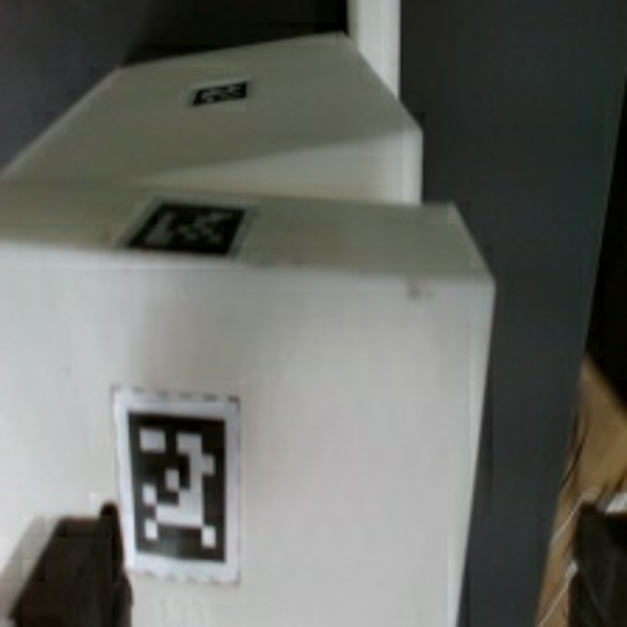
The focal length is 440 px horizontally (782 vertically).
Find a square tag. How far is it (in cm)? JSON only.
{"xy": [177, 454], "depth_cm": 8.7}
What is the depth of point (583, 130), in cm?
26.9
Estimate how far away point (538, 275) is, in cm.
28.9
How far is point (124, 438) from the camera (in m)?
0.087
